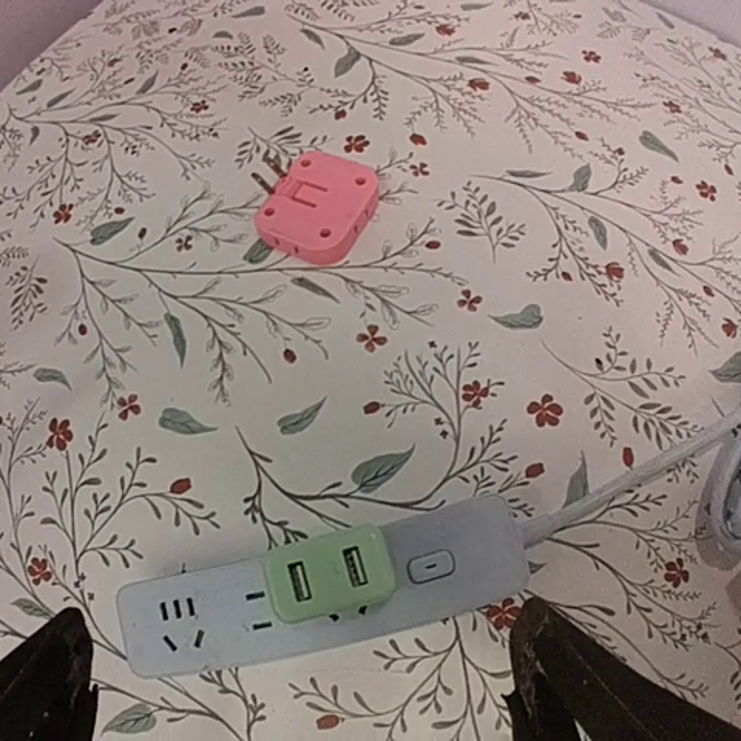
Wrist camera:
**Copying the photo's arrangement of the long pale grey power strip at pixel x=457, y=556 and the green plug at pixel x=338, y=571 onto a shelf, which side would the long pale grey power strip at pixel x=457, y=556 occupy, right or left?**
right

**If I tell someone standing where the camera is to look right of the green plug at pixel x=338, y=571 to find the long pale grey power strip at pixel x=457, y=556, is that correct advice?**
yes

